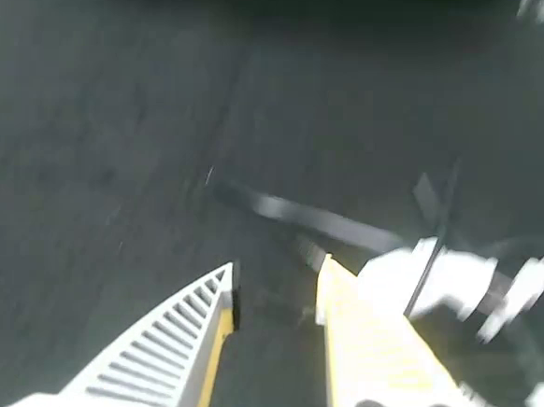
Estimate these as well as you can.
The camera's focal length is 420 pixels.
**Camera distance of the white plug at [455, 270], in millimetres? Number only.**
230

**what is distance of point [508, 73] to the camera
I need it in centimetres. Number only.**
35.6

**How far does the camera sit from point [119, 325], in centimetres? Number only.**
21.4

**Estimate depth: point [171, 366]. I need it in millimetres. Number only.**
85

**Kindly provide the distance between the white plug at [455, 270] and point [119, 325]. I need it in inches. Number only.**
7.0

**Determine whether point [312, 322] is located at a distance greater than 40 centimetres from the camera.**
no

